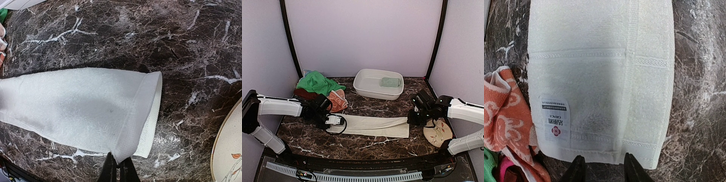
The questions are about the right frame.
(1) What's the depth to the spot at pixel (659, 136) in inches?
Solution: 3.8 inches
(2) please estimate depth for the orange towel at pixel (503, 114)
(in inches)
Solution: 5.4 inches
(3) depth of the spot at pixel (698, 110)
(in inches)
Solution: 3.2 inches
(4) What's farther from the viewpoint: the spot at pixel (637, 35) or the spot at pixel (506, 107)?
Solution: The spot at pixel (506, 107)
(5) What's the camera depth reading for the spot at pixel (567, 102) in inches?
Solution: 4.4 inches
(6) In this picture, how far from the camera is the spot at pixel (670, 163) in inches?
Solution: 4.0 inches
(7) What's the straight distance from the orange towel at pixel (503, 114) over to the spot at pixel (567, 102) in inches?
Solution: 4.3 inches
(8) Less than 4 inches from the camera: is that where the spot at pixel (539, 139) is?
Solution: No
